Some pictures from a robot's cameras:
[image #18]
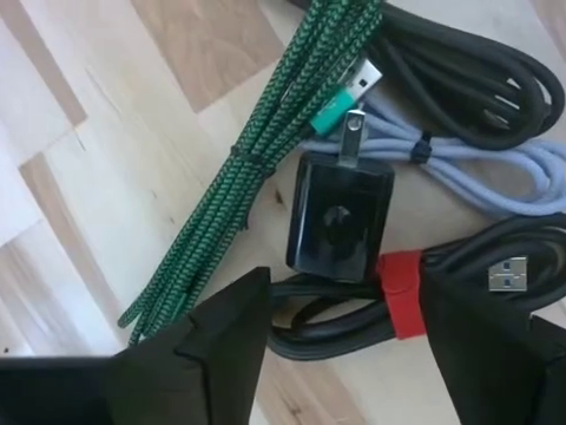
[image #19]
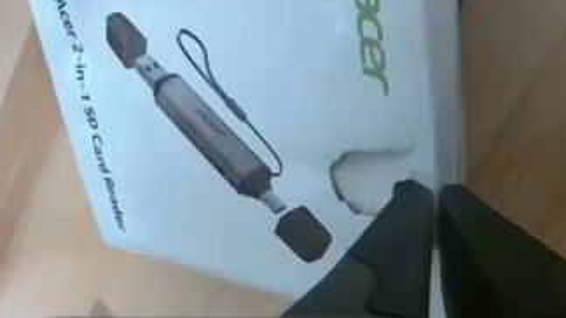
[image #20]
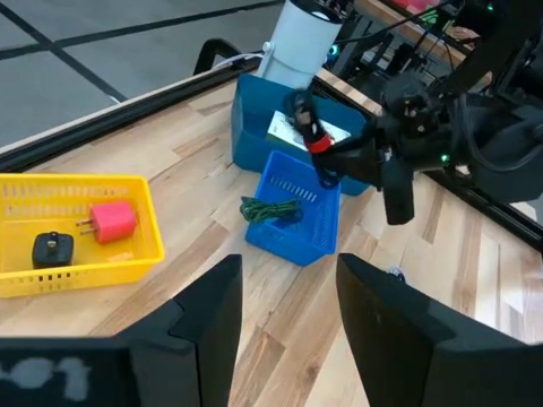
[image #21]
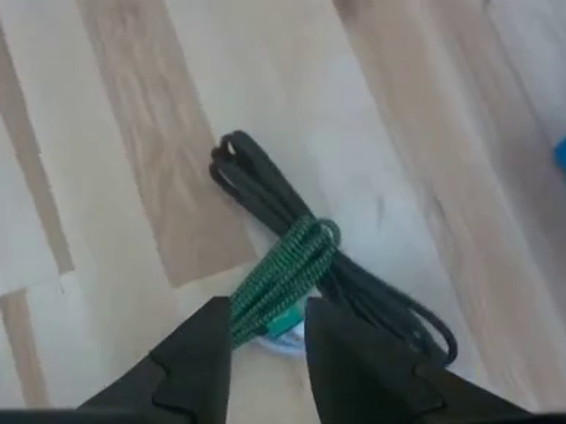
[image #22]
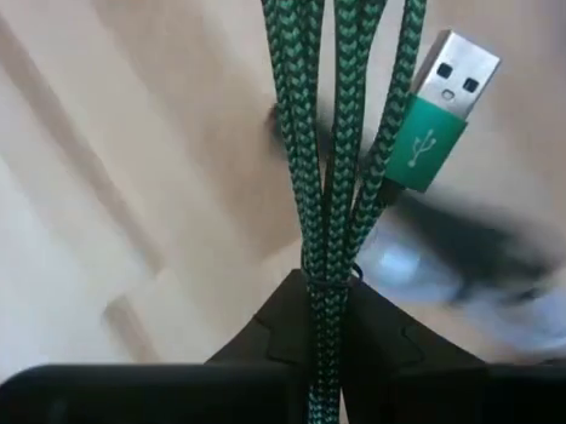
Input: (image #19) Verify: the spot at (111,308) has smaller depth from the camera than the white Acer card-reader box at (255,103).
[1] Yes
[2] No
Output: [2]
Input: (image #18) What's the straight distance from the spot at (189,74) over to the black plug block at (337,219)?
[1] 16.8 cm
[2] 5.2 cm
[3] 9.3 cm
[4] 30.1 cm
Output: [3]
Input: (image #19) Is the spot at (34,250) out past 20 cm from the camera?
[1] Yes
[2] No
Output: [1]
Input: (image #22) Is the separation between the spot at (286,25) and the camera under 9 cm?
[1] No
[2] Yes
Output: [2]
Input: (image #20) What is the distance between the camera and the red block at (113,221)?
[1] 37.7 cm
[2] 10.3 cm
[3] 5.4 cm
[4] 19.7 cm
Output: [1]
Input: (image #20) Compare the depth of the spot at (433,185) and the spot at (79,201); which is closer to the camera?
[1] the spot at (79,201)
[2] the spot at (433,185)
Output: [1]
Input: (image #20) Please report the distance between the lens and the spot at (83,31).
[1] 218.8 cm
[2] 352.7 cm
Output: [1]
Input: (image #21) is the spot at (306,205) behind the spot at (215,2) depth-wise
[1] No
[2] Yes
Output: [1]
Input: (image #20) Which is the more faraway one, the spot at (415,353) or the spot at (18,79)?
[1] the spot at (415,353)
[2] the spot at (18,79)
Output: [2]
